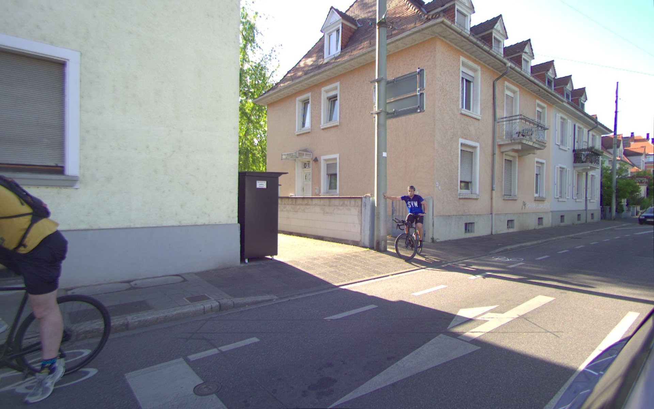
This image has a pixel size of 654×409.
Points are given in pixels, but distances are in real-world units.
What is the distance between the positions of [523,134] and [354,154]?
359 inches

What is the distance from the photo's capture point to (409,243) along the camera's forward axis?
878 centimetres

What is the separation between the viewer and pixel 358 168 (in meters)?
15.0

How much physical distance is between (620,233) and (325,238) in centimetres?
1589

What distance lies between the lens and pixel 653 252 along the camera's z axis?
10490mm

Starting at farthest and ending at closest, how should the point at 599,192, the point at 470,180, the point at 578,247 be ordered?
the point at 599,192 > the point at 470,180 > the point at 578,247

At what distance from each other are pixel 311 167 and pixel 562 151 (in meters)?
16.3

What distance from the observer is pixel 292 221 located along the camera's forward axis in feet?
42.5

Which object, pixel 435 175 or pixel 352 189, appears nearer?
pixel 435 175

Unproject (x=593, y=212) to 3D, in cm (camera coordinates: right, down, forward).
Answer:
(2101, 89, 2625)

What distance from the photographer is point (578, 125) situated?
2341 centimetres

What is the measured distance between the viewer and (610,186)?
102 ft

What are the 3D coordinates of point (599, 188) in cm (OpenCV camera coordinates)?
(2259, -95, 2756)

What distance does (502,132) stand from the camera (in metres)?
15.5

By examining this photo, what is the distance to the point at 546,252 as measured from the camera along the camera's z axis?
10.5 m

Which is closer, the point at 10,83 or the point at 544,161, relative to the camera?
the point at 10,83

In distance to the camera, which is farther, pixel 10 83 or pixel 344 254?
pixel 344 254

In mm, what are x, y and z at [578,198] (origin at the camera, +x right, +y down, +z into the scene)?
(18073, -130, 23881)

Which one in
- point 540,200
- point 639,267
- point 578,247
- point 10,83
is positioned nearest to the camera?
point 10,83

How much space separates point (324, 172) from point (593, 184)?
22.7m

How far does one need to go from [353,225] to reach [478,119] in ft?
25.4

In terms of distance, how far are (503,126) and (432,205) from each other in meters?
6.74

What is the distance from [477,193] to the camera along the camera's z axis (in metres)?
13.9
